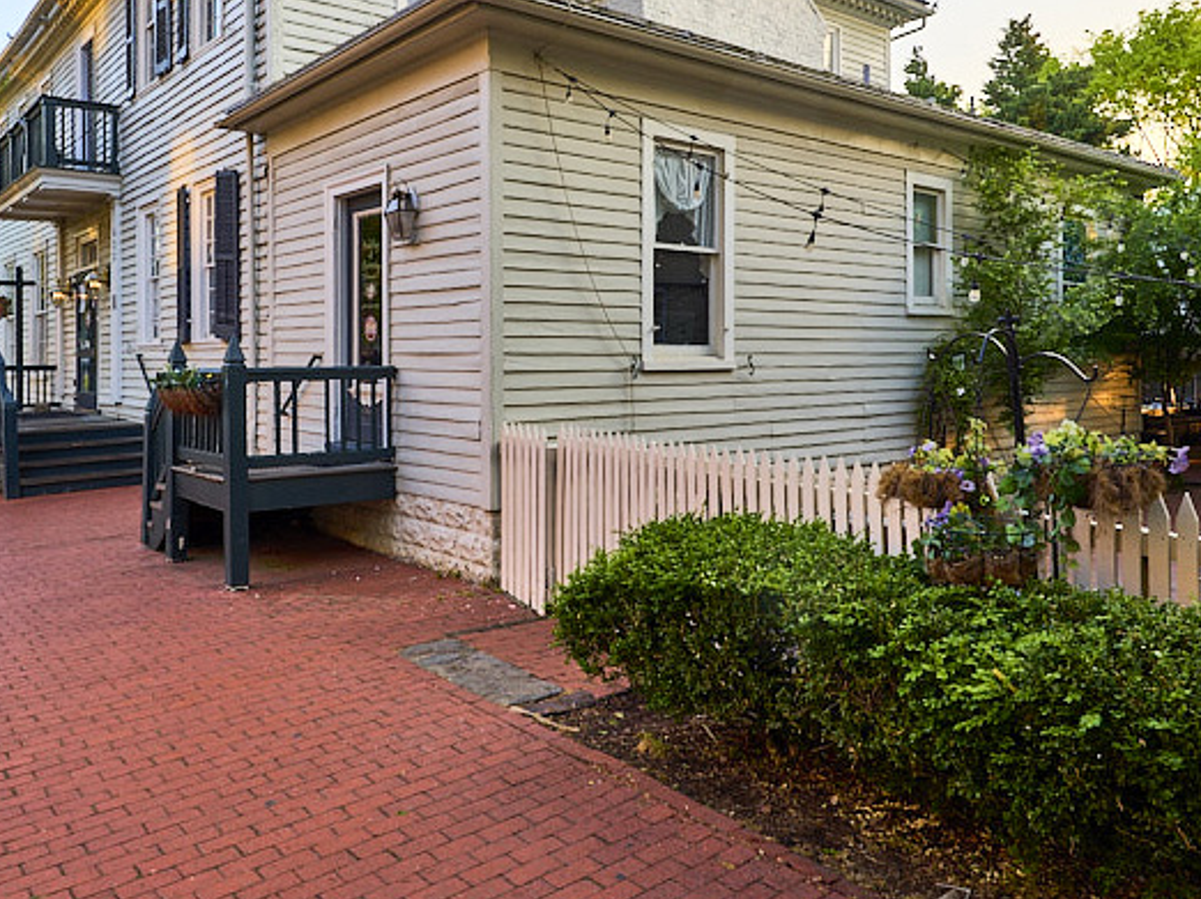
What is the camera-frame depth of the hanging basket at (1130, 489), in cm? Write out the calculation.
Edge pixels: (1088, 493), (1165, 488)
Real span parallel to the image plane ≈ 26.8 cm
Span in pixels = √((1165 - 1088)² + (493 - 488)²) = 77 px
Focal length ≈ 970 px
Depth = focal length × real span / span in pixels = 970 × 26.8 / 77 = 337.6 cm
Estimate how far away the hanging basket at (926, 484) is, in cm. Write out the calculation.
Edge pixels: (878, 480), (964, 493)
Real span parallel to the image plane ≈ 32.2 cm
Span in pixels = √((964 - 878)² + (493 - 480)²) = 87 px
Depth = focal length × real span / span in pixels = 970 × 32.2 / 87 = 359.0 cm
